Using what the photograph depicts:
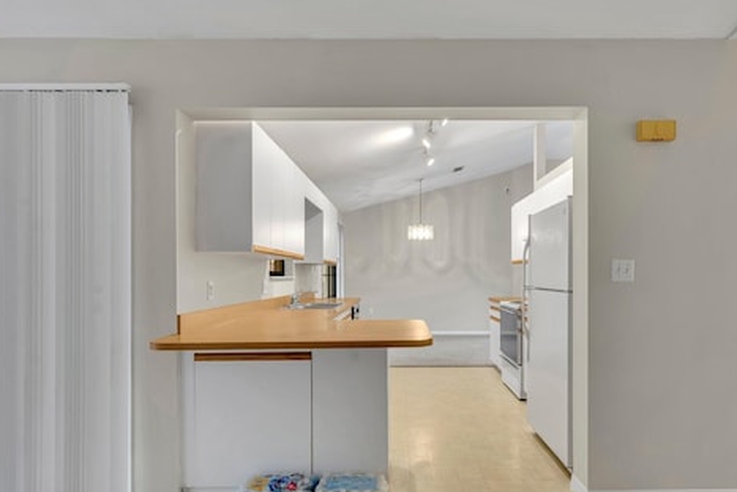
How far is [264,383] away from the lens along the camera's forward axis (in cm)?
264

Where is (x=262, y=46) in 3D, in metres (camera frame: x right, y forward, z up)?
(-0.52, 2.69, 1.00)

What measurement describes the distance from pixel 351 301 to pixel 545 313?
3353 mm

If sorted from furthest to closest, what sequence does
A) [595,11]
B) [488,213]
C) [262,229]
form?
[488,213], [262,229], [595,11]

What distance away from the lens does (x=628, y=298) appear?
251 cm

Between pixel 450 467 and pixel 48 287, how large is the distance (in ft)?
7.87

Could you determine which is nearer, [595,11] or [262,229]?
[595,11]

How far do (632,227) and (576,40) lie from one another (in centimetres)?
100

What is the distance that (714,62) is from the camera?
99.6 inches

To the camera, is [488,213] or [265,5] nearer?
[265,5]

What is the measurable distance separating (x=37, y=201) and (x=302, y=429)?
66.8 inches

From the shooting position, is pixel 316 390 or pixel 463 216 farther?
pixel 463 216

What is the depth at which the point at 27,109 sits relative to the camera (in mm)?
2618

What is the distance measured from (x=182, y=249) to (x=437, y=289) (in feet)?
24.1

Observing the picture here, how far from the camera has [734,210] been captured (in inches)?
97.9

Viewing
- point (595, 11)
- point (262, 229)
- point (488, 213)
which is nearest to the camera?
point (595, 11)

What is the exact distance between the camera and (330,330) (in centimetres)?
266

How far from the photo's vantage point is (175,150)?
8.82 ft

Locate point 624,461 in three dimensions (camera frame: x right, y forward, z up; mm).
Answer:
(1321, 2460, -1112)

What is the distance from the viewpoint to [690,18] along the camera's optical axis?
2.42m

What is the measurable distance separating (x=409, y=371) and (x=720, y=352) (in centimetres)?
396

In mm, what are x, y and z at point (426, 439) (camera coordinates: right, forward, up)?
(429, 3578, -1404)

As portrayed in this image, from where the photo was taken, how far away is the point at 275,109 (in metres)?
2.68
